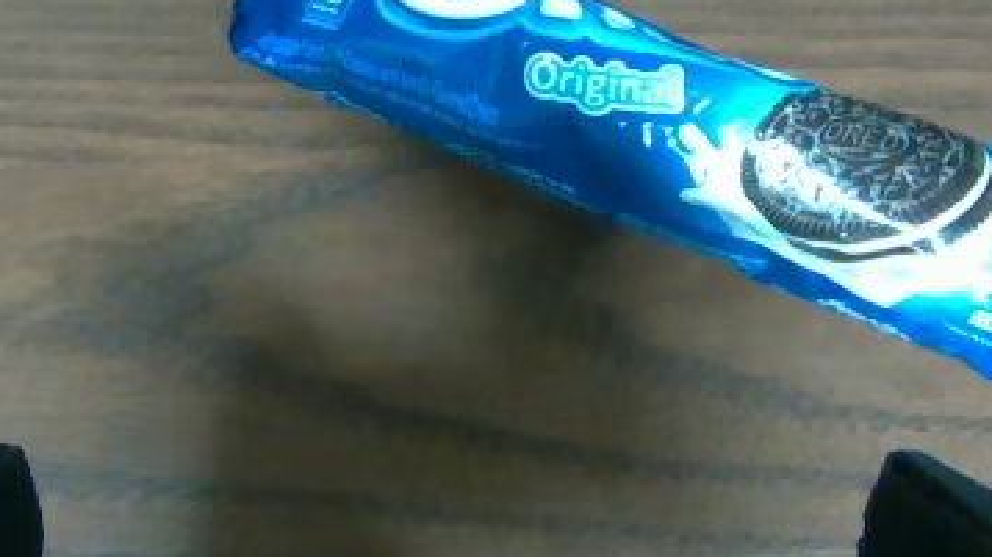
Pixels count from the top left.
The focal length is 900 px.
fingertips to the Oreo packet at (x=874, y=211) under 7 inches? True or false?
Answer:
true
